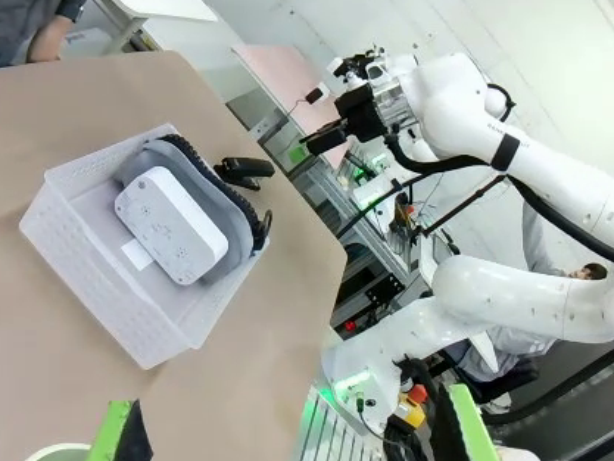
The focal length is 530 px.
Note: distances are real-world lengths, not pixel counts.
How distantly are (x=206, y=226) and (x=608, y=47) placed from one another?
2.920 m

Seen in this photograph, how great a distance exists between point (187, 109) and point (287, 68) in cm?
131.3

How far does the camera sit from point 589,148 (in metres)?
2.845

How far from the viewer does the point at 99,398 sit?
0.430 metres

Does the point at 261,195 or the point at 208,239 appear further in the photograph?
the point at 261,195

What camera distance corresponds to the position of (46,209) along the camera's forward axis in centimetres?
44.3

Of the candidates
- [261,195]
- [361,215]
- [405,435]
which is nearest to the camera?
[261,195]

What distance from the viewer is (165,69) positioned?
95.9 cm

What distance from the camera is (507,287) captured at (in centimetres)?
85.5

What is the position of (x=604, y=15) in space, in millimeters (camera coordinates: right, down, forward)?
(1700, -1200, 2524)

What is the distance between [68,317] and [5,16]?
0.391m

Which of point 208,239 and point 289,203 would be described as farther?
point 289,203

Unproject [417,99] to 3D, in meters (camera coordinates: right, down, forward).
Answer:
(0.176, -0.206, 0.816)

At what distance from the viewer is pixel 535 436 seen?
3276 millimetres

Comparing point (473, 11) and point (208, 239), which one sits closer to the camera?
point (208, 239)

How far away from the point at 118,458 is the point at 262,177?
0.883 metres

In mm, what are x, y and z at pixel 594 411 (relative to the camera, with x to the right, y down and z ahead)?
(1960, 1186, 3101)

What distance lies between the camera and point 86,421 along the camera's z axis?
1.317ft

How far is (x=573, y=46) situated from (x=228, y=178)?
2.599 metres

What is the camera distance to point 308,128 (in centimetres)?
183.3

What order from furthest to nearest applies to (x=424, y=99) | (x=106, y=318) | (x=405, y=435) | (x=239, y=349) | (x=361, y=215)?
(x=361, y=215), (x=405, y=435), (x=424, y=99), (x=239, y=349), (x=106, y=318)

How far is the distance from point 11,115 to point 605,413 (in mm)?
3662

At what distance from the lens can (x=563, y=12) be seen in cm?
260.9
